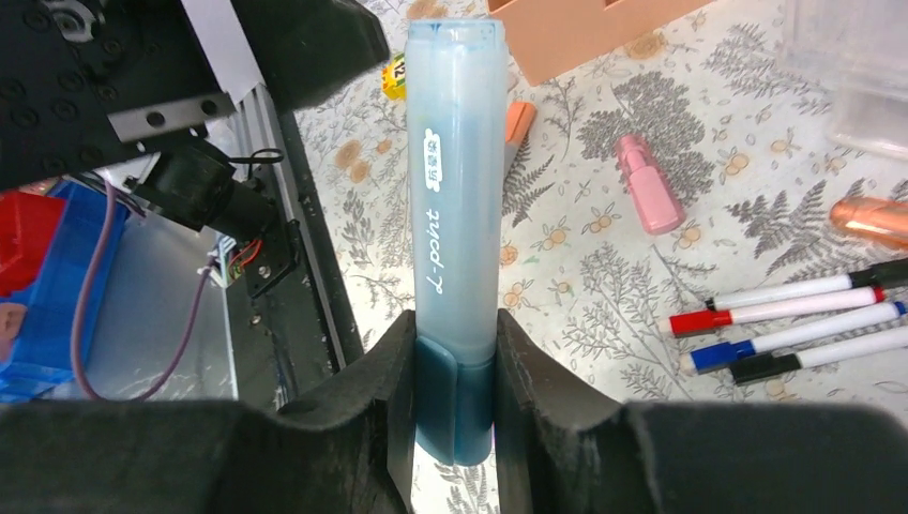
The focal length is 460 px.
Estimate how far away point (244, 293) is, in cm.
53.5
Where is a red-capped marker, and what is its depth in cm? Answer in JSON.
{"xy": [692, 323], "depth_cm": 27.6}
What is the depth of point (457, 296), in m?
0.110
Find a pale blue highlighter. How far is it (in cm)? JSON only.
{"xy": [455, 56], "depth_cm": 8.8}
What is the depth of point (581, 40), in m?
0.392
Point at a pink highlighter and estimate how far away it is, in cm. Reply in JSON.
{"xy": [656, 203], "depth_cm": 31.6}
